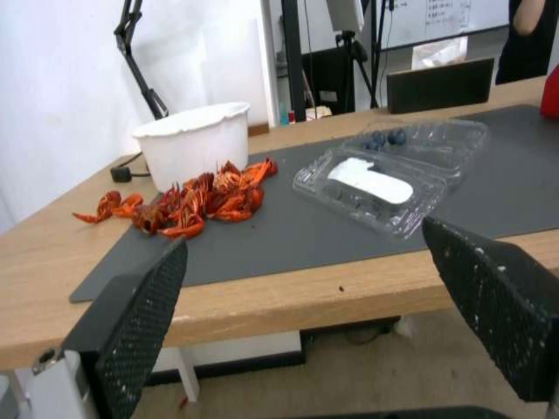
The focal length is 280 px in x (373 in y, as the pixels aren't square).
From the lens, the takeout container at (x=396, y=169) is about 39.8 cm away.
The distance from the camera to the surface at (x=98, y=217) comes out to 48.9 cm.
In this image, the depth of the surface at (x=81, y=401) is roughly 6.1 cm.
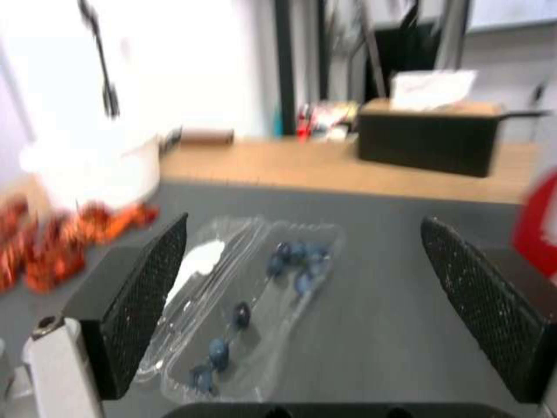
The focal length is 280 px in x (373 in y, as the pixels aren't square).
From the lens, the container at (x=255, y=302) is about 33.0 cm away.
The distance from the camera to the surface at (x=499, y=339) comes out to 8.0 cm.
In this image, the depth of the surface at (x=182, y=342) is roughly 29.8 cm.
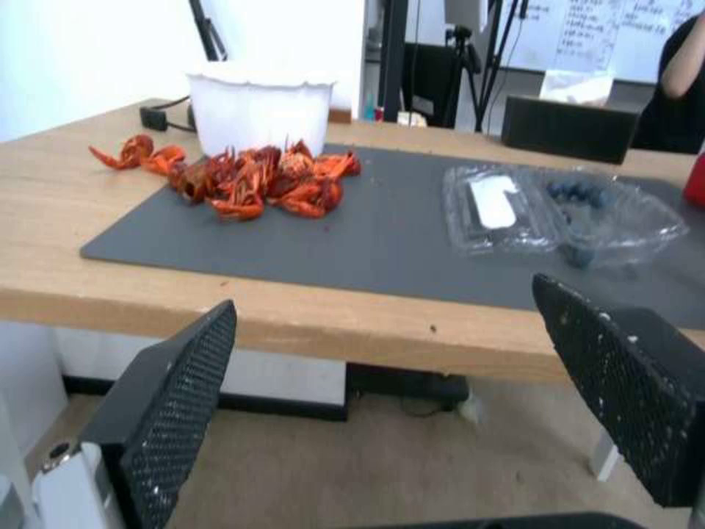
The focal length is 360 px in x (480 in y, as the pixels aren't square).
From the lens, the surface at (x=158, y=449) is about 7.4 cm away.
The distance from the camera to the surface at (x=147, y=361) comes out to 8.5 cm.
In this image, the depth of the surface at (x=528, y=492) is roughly 110.4 cm.
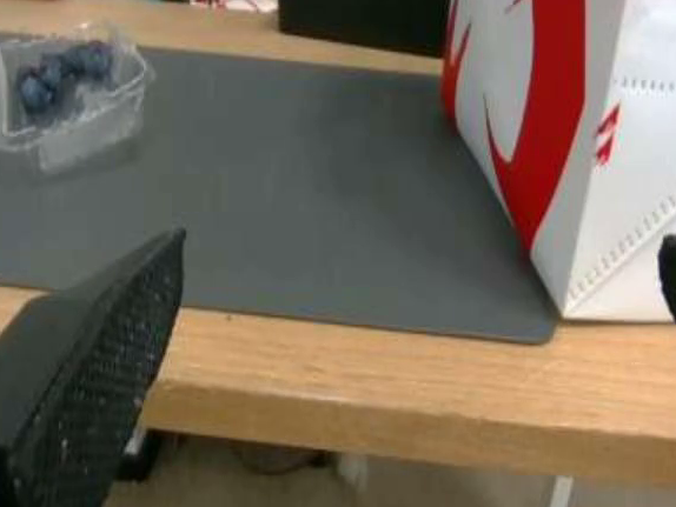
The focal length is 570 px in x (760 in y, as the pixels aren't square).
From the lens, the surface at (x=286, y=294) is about 31.3 cm away.
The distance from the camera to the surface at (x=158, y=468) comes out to 129.7 cm.
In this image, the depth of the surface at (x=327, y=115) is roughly 52.8 cm.
